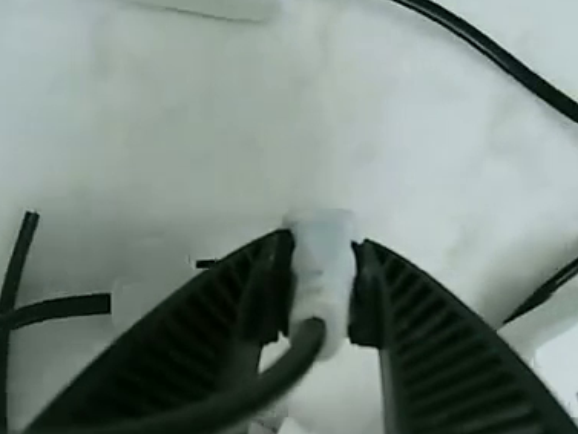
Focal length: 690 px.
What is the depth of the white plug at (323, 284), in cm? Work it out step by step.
True size ≈ 1.1 cm
Edges: (292, 285), (352, 284)
Apparent size = √((352 − 292)² + (285 − 284)²) = 60 px
Depth = focal length × true size / apparent size = 690 × 1.1 / 60 = 12.7 cm
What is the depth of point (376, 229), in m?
0.188
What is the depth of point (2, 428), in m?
0.165
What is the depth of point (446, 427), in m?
0.087
